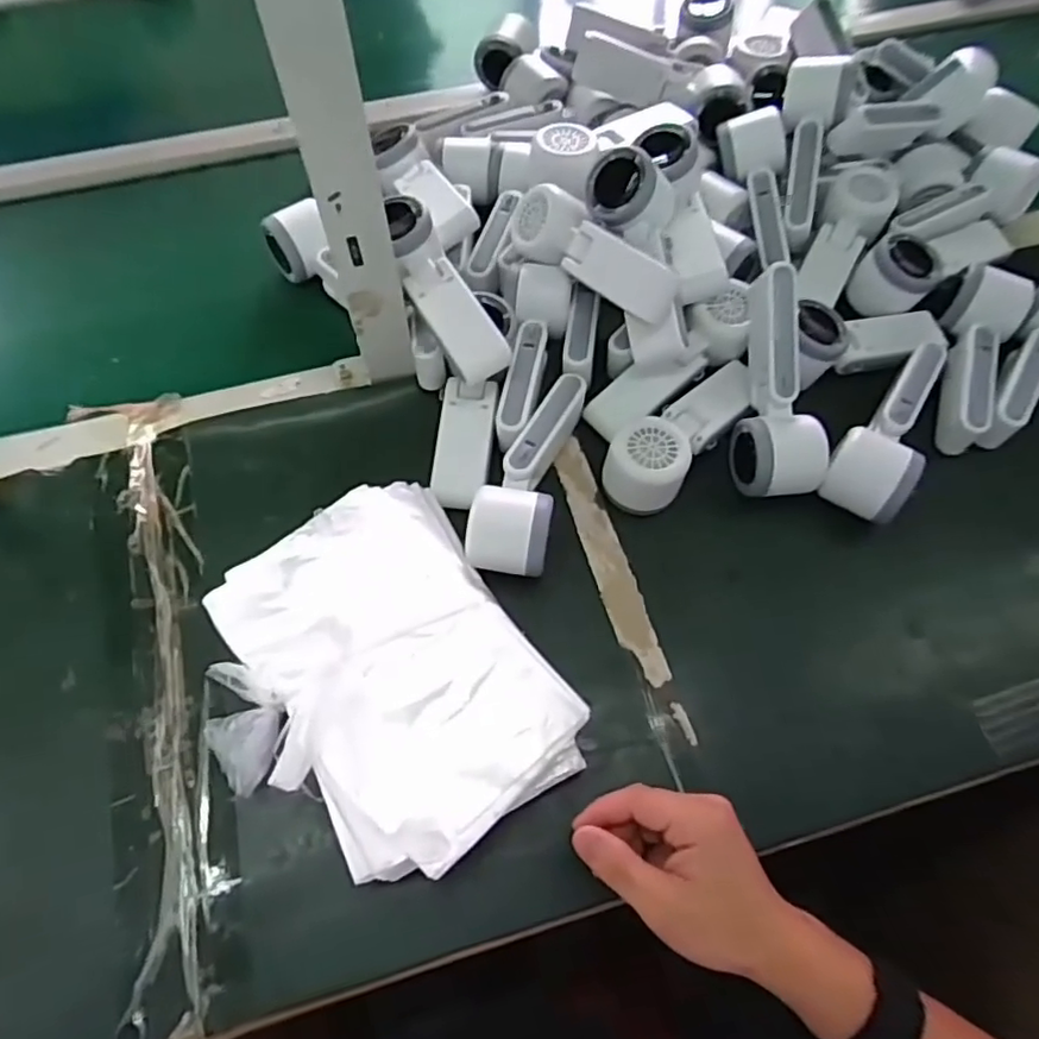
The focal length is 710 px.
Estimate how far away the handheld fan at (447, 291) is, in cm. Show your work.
Endpoints: (385, 200), (492, 377)
Physical size ≈ 15.7 cm
Size in pixels = √((492 - 385)² + (377 - 200)²) = 207 px
Distance from the camera = focal length × physical size / size in pixels = 710 × 15.7 / 207 = 53.9 cm
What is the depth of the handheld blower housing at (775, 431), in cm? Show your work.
Endpoints: (779, 262), (779, 496)
Physical size ≈ 17.5 cm
Size in pixels = 496 - 262 = 234 px
Distance from the camera = focal length × physical size / size in pixels = 710 × 17.5 / 234 = 53.1 cm
